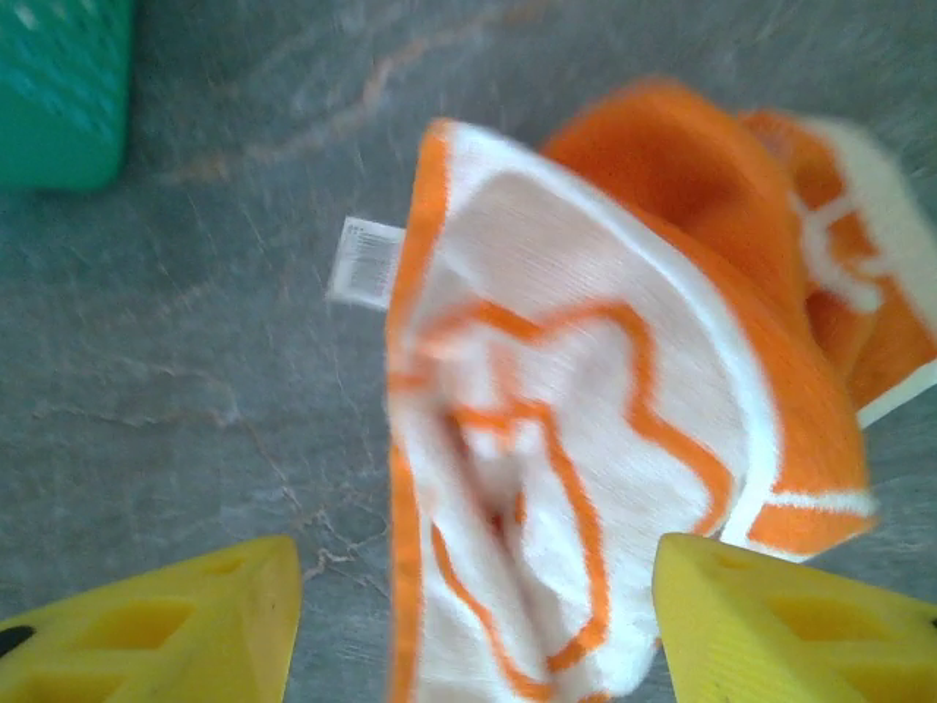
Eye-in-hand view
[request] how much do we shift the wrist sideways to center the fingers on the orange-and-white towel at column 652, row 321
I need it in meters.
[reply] right: 0.044
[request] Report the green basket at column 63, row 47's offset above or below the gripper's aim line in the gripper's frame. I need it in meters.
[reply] up: 0.080
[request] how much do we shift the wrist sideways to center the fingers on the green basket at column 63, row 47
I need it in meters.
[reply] left: 0.142
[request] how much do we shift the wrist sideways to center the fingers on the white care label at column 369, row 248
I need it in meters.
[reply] left: 0.040
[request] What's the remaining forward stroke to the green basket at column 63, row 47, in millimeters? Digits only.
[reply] 153
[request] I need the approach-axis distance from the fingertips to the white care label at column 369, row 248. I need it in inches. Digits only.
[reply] 5.7
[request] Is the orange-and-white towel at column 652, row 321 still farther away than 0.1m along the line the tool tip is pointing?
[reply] No
